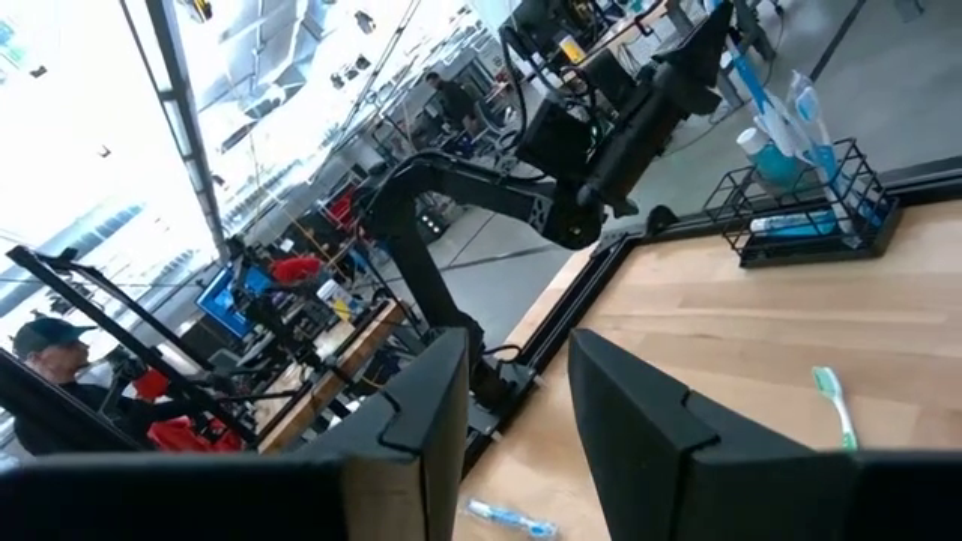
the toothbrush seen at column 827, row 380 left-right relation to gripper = right
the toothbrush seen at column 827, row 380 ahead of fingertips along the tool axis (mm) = 270
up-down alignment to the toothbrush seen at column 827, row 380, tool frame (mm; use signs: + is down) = 189
